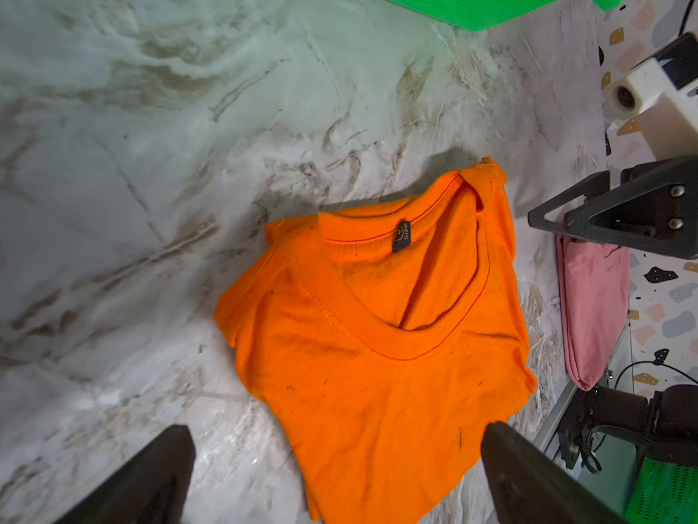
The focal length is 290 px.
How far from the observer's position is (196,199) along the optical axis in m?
0.133

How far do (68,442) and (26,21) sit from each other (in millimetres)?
142

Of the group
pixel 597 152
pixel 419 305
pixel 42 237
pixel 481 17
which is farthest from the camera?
pixel 597 152

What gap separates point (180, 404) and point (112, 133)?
0.361 ft

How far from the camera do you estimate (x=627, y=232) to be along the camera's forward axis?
25.2cm

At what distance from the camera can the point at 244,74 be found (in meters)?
0.147

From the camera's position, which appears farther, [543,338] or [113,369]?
[543,338]

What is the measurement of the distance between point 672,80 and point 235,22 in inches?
11.92

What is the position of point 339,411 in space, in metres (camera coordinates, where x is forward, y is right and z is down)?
(0.168, -0.006, 0.081)

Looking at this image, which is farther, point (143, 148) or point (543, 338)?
point (543, 338)

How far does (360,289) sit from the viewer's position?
7.01 inches

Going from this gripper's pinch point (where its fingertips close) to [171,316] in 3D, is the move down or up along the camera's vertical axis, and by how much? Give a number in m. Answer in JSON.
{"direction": "up", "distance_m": 0.030}

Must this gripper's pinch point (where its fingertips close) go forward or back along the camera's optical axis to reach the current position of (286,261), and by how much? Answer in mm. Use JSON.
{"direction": "forward", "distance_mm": 47}

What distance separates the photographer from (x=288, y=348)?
144 mm

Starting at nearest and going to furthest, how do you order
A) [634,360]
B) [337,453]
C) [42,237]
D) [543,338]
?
[42,237]
[337,453]
[543,338]
[634,360]

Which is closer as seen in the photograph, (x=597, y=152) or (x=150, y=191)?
(x=150, y=191)

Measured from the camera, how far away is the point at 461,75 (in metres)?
0.261

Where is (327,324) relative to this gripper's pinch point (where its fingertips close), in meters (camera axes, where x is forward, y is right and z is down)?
(0.065, -0.009, -0.021)

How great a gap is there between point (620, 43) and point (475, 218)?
0.570 metres

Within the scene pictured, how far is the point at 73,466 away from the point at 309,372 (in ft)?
0.319

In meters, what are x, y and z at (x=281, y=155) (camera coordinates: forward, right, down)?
(0.159, -0.037, -0.054)

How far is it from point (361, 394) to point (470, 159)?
214mm

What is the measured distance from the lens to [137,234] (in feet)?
0.391

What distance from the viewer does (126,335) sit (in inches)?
4.60

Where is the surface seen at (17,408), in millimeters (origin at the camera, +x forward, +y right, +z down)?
(98, -116, 48)

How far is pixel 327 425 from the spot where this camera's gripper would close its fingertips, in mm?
78

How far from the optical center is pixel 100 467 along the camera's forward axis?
0.111m
